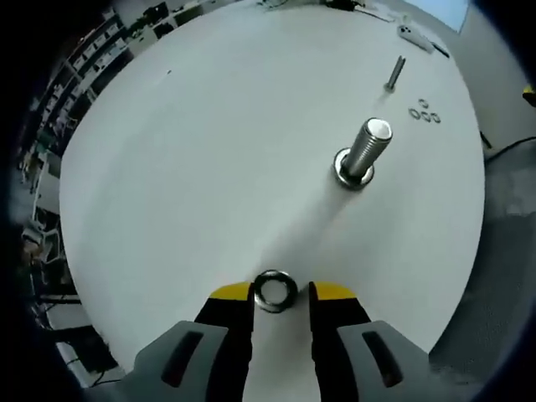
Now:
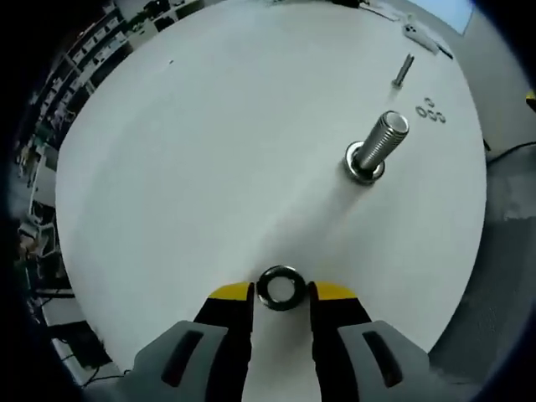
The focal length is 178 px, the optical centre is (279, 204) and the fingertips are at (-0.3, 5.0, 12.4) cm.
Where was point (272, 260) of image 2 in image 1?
[267, 264]
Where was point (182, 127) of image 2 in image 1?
[182, 135]
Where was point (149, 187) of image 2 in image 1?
[151, 193]
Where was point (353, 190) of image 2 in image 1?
[343, 195]
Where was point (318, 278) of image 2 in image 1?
[317, 279]
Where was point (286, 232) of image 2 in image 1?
[281, 237]
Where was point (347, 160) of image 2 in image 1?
[336, 167]
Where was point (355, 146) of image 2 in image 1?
[344, 154]
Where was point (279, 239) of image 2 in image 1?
[274, 244]
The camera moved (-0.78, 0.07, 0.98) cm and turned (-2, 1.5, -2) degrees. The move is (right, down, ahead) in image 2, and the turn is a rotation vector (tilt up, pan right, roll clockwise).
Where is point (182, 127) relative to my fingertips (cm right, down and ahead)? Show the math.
Same point in image 1: (182, 135)
Lens distortion: too large to triangulate
Depth ≈ 16.7 cm
Right of the camera ≈ -11.2 cm
Down from the camera ≈ -8.8 cm
From the fingertips = (right, down, depth) - fingertips = (-11.2, -8.8, 16.7) - (-0.3, 5.0, 12.4) = (-10.9, -13.8, 4.3) cm
Would closing now pinch that exact spot? no
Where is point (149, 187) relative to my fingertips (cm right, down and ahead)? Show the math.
Same point in image 1: (151, 193)
Lens distortion: too large to triangulate
Depth ≈ 15.2 cm
Right of the camera ≈ -14.0 cm
Down from the camera ≈ -1.8 cm
From the fingertips = (right, down, depth) - fingertips = (-14.0, -1.8, 15.2) - (-0.3, 5.0, 12.4) = (-13.7, -6.8, 2.8) cm
Would closing now pinch that exact spot? no
